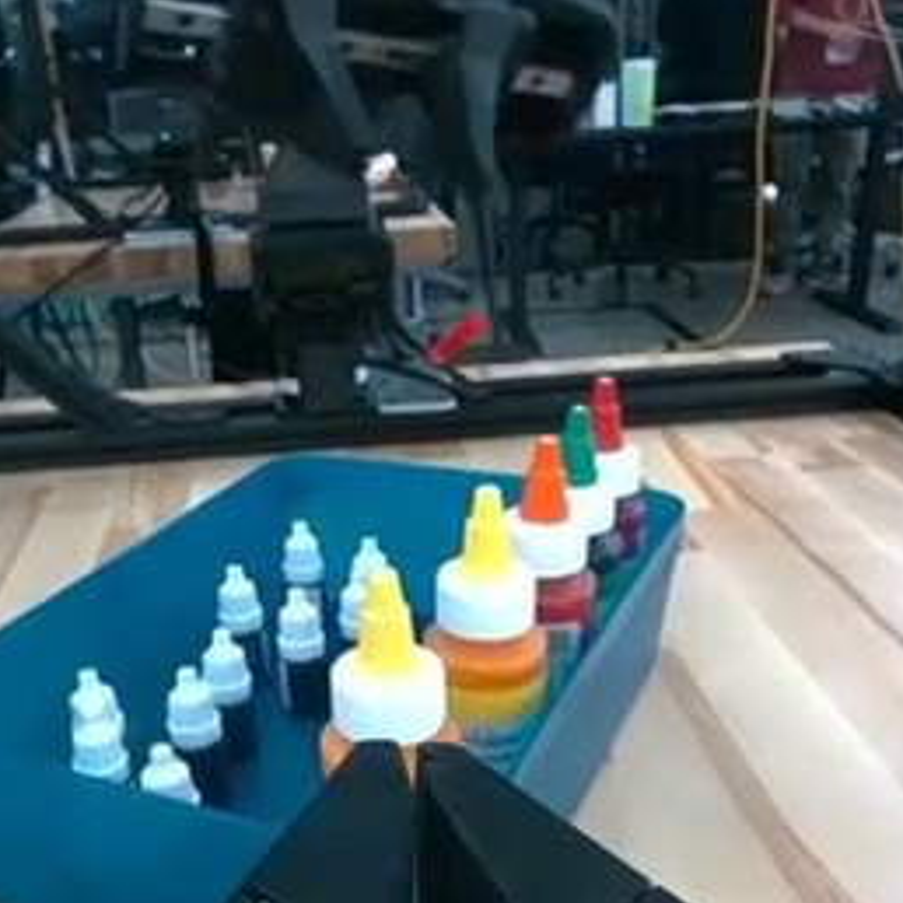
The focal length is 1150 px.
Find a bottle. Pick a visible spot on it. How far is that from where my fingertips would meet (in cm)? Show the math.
Where the fingertips would meet: at (432, 809), depth ~ 10.9 cm
Bottle: at (390, 684), depth ~ 25.7 cm
Ahead = object depth - fingertip depth = 25.7 - 10.9 = 14.8 cm
Right of the fingertips ~ 0.5 cm
Down from the fingertips ~ -0.3 cm
Straight-line distance = sqrt(ahead**2 + right**2 + down**2) = sqrt(14.8**2 + 0.5**2 + (-0.3)**2) = 14.8 cm
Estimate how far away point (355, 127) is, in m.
0.37
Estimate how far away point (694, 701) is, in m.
0.43
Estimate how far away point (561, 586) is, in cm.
33.6
